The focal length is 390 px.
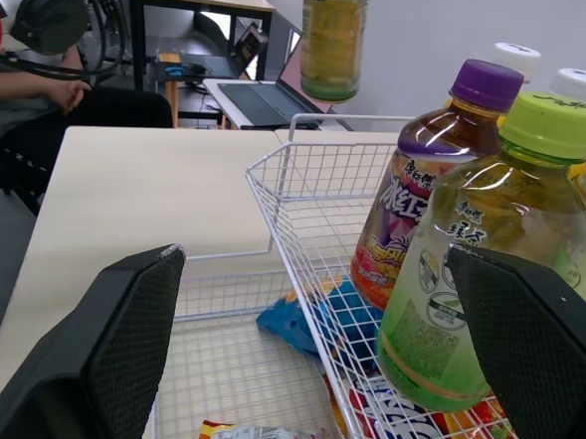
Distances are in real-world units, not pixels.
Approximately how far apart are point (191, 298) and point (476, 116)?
34.1 centimetres

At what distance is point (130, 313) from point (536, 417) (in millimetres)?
75

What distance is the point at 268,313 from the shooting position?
406mm

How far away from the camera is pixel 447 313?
0.628 feet

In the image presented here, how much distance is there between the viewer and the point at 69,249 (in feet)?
1.540

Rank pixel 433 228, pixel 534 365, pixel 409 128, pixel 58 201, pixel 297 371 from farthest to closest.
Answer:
pixel 58 201
pixel 297 371
pixel 409 128
pixel 433 228
pixel 534 365

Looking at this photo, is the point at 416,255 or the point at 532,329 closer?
the point at 532,329

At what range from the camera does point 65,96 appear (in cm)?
104.3

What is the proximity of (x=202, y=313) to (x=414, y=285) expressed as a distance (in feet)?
0.916

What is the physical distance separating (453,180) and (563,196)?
0.043 meters

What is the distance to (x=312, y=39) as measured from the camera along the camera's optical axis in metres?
0.277

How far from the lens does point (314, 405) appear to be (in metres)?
0.362

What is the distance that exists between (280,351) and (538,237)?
0.987 feet

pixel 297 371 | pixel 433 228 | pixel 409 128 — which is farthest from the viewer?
pixel 297 371

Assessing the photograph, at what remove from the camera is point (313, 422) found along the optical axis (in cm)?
34.6

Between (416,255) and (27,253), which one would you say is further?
(27,253)

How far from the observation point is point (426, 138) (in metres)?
0.227

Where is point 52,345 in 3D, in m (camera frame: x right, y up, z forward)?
(-0.038, -0.020, 0.060)

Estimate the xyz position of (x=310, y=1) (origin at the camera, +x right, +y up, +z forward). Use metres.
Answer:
(0.012, 0.149, 0.264)

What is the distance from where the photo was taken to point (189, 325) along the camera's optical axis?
411 millimetres

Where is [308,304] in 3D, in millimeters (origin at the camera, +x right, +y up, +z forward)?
(9, -49, 224)

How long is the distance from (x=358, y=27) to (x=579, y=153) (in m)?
0.176

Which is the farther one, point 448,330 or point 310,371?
point 310,371
